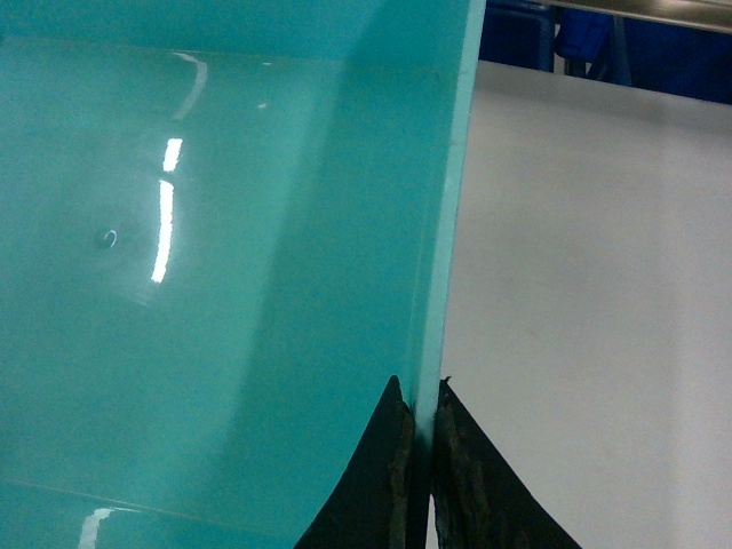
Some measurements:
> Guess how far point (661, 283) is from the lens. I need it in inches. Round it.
12 in
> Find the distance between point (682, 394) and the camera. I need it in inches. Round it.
11 in
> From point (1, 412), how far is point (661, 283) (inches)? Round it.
15 in
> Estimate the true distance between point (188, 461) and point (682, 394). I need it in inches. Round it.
11 in
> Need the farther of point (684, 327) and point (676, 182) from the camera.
point (676, 182)
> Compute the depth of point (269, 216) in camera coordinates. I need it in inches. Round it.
8 in
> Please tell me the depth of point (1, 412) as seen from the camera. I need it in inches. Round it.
8 in
